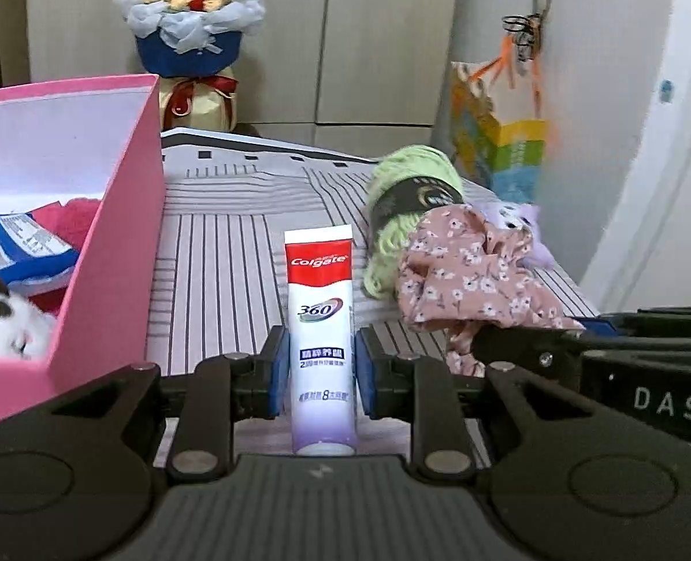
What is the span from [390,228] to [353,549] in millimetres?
243

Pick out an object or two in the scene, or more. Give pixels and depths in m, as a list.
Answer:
- pink box (106, 250): 0.154 m
- blue packet (8, 244): 0.216 m

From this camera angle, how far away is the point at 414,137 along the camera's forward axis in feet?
3.815

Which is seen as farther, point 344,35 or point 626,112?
point 344,35

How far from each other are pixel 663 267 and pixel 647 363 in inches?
32.12

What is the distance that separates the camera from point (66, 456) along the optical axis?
0.054 m

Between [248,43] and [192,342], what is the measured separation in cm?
85.4

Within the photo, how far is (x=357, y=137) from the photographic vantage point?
3.628ft

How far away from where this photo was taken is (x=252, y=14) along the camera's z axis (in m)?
0.630

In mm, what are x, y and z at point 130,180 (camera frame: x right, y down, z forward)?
(-111, -50, 198)

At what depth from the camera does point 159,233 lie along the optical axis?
1.045 feet

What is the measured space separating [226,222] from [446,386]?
29.0 centimetres

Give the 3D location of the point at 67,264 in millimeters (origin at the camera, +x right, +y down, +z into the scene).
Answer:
(-165, -6, 220)

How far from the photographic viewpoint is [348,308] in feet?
0.556

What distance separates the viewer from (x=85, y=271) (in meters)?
0.125

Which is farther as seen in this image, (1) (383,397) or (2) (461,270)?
(2) (461,270)

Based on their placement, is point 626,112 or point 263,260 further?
point 626,112

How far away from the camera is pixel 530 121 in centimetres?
67.1
